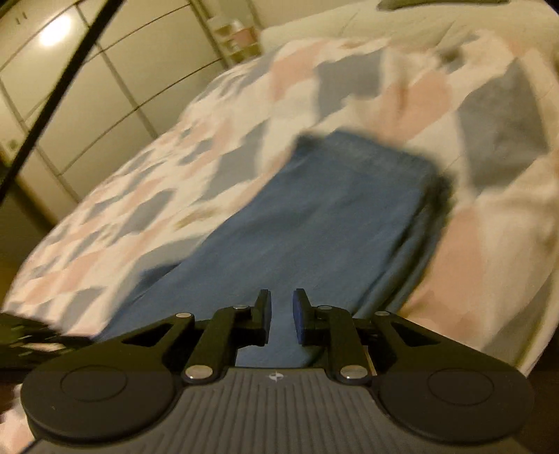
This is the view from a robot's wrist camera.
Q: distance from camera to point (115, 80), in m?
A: 1.546 m
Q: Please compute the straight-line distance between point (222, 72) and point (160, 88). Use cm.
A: 56.9 cm
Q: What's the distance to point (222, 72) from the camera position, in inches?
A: 77.1 in
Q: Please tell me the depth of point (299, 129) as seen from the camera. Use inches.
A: 15.8 in
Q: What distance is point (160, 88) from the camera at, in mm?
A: 1782 mm
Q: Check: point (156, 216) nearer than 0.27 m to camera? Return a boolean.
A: false
